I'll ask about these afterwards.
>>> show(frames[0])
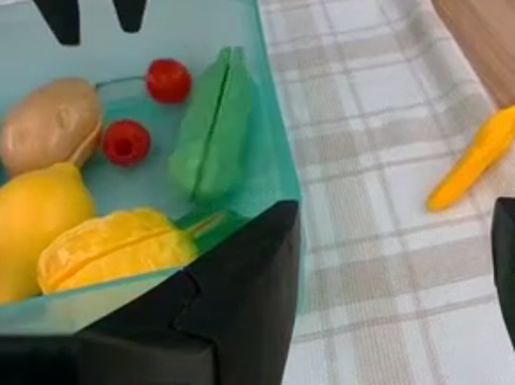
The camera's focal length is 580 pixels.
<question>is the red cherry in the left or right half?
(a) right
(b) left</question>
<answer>(b) left</answer>
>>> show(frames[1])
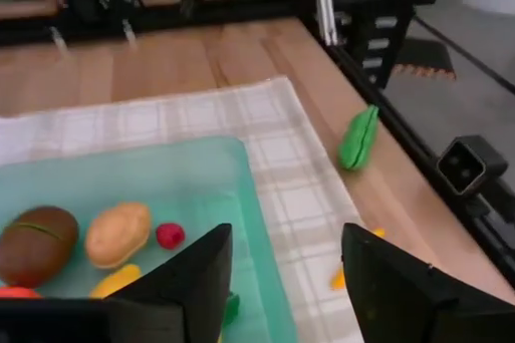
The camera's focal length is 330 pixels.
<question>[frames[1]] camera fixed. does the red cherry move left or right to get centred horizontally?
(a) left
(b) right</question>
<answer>(b) right</answer>
